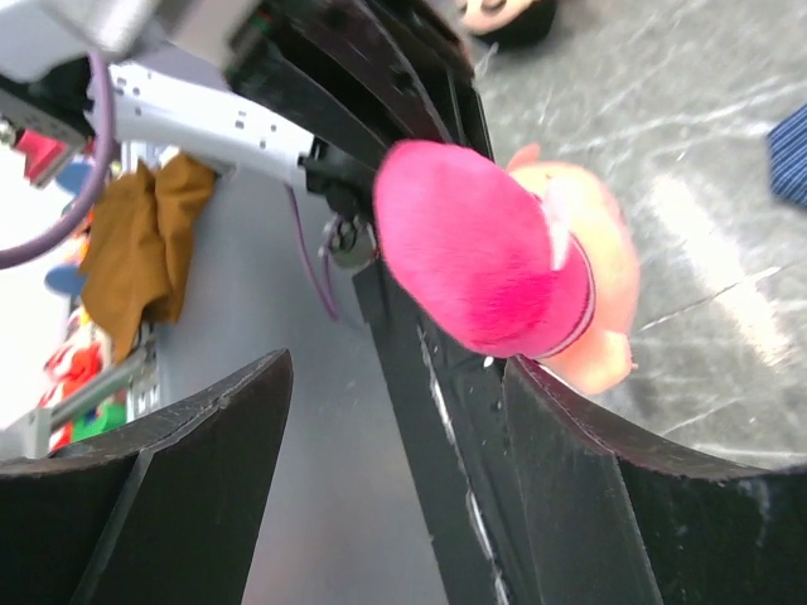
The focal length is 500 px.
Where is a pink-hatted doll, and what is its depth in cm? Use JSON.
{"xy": [517, 255], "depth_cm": 16.1}
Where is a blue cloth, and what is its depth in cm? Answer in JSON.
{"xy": [788, 138], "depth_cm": 36.2}
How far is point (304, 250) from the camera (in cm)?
63.4
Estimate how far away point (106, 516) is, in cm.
6.1
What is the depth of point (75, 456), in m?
0.070
